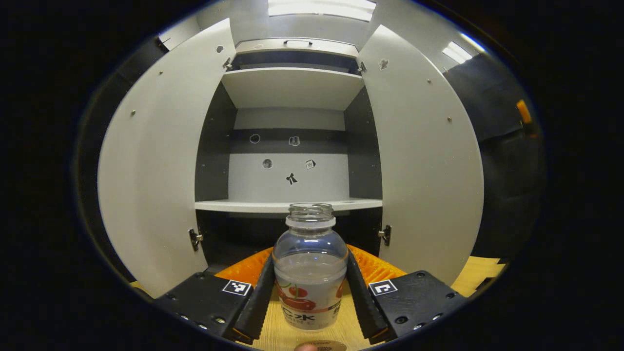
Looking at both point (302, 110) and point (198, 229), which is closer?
point (198, 229)

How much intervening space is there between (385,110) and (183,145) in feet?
1.49

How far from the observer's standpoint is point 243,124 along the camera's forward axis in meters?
0.55

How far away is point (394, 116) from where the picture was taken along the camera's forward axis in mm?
297

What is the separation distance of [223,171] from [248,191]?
0.13 m

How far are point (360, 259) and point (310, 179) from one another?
49.4 centimetres

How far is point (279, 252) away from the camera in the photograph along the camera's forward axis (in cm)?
10.4

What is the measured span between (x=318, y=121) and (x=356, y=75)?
0.27m

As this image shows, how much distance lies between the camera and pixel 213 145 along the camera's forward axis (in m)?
0.38

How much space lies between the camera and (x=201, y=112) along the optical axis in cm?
25.5

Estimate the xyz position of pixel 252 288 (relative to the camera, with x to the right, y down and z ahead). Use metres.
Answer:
(-0.038, 0.076, 0.068)

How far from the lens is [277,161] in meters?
0.58

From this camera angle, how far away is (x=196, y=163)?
0.28 meters

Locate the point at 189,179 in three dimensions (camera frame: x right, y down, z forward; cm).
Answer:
(-25.6, 0.1, 24.5)

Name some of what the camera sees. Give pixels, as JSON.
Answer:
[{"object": "brownish round disc", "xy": [327, 345]}, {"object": "clear uncapped bottle", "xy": [309, 273]}, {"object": "wooden table", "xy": [282, 336]}]

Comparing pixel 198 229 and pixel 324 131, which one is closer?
pixel 198 229

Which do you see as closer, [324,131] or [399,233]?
[399,233]

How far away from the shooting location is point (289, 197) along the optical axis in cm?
57.9
